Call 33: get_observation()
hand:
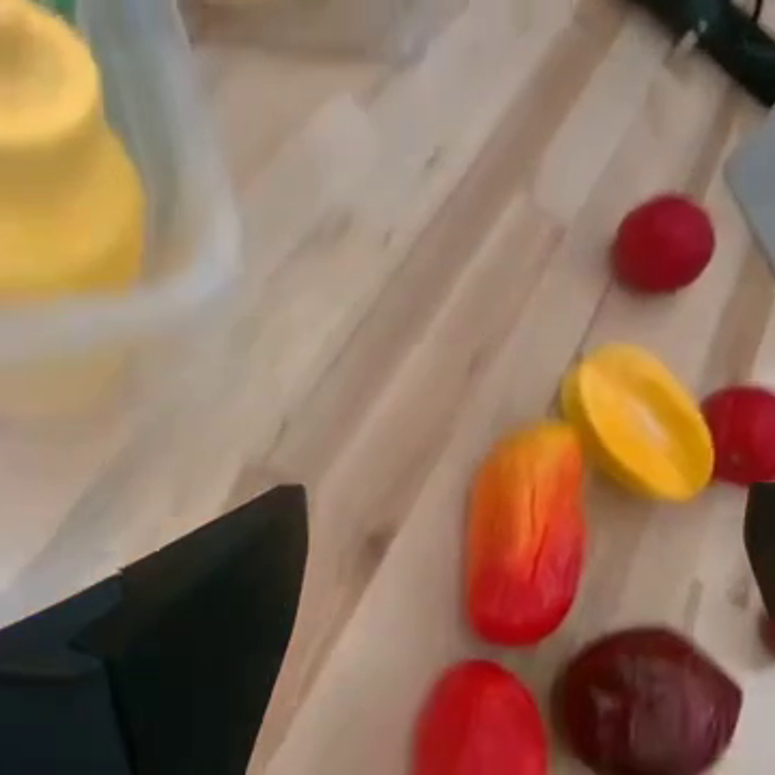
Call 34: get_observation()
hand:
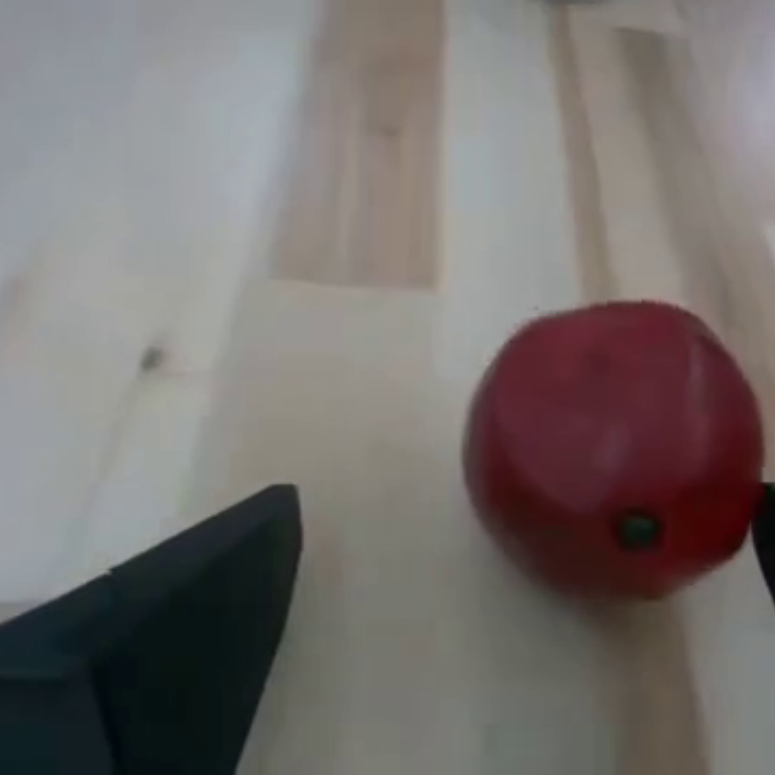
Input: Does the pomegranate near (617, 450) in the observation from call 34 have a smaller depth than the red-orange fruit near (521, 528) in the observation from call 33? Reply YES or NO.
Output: YES
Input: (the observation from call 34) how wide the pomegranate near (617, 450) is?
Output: around 4.4 centimeters
